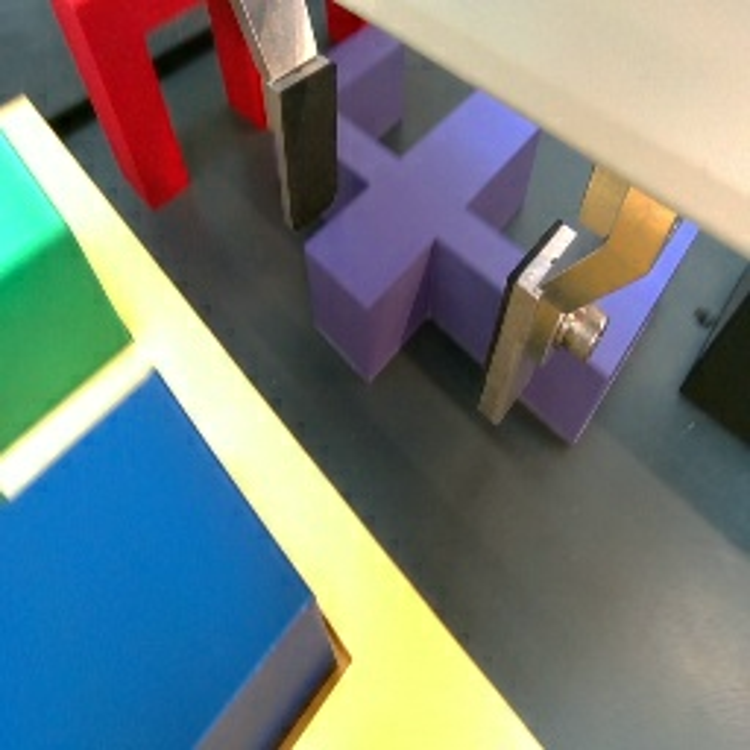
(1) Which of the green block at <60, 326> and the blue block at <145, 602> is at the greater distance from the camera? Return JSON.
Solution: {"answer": "green block"}
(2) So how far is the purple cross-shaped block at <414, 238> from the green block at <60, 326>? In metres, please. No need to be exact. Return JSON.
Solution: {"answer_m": 0.10}
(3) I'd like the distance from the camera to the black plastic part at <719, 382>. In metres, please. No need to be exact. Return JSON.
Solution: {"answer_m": 0.15}
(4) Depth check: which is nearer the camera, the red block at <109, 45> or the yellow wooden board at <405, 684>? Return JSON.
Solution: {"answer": "yellow wooden board"}
